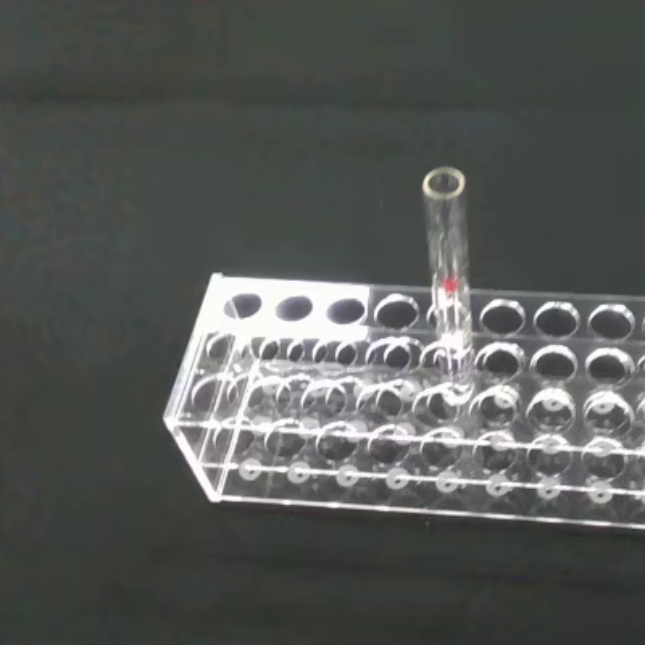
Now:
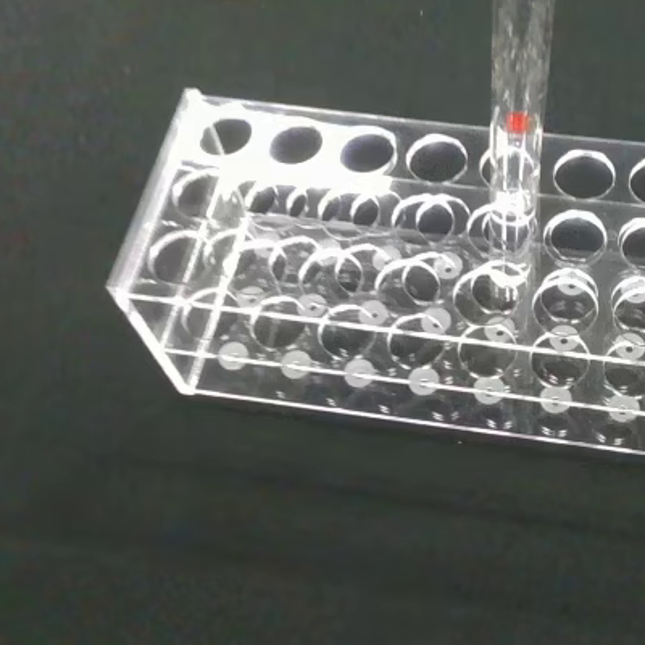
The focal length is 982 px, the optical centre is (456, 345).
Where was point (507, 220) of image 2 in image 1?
[450, 353]
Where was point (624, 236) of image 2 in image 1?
[535, 360]
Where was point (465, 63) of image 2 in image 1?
[416, 237]
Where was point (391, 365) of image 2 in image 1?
[371, 465]
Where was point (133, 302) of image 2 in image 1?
[180, 428]
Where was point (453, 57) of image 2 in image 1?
[407, 233]
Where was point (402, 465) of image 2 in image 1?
[384, 543]
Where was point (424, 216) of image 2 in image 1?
[390, 355]
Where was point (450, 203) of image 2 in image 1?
[408, 344]
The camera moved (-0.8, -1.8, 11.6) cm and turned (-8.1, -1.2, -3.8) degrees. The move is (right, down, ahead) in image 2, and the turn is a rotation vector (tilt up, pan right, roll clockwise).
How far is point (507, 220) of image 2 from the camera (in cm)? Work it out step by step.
Same point in image 1: (450, 353)
Lens distortion: small
Corrected for the turn = (450, 353) rotated by (8.1, 1.2, 3.8) degrees = (475, 214)
Parallax in x = 475 − 507 = -32 px
Pixels from centre = 475 − 456 = 19 px
Depth = (focal length × move right − pixels from centre × move ahead) ÷ parallax = (982 × (-0.8) − 19 × 11.6) ÷ (-32) = (-785.6 − 220.4) ÷ (-32) = -1006 ÷ (-32) = 31.4 cm
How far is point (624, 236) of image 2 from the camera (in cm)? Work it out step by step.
Same point in image 1: (535, 360)
Lens distortion: small
Corrected for the turn = (535, 360) rotated by (8.1, 1.2, 3.8) degrees = (560, 226)
Parallax in x = 560 − 624 = -64 px
Pixels from centre = 560 − 456 = 104 px
Depth = (focal length × move right − pixels from centre × move ahead) ÷ parallax = (982 × (-0.8) − 104 × 11.6) ÷ (-64) = (-785.6 − 1206.4) ÷ (-64) = -1992 ÷ (-64) = 31.1 cm
